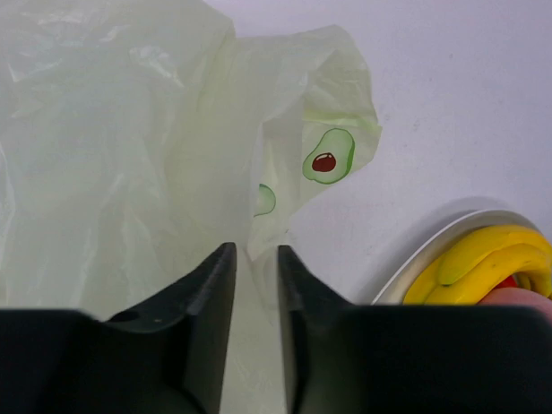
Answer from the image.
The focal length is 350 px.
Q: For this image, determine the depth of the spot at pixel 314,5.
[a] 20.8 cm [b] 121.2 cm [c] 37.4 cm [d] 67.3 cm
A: c
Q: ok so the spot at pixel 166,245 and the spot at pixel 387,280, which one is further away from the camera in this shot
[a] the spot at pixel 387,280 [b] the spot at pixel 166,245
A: a
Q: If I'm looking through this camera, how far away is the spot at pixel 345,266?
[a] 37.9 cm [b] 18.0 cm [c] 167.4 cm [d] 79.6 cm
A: a
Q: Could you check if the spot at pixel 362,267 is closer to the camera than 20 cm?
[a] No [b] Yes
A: a
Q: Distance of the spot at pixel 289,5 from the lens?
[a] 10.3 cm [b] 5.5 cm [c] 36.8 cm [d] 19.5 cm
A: c
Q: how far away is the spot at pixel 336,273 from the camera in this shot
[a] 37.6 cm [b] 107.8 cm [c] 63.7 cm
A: a
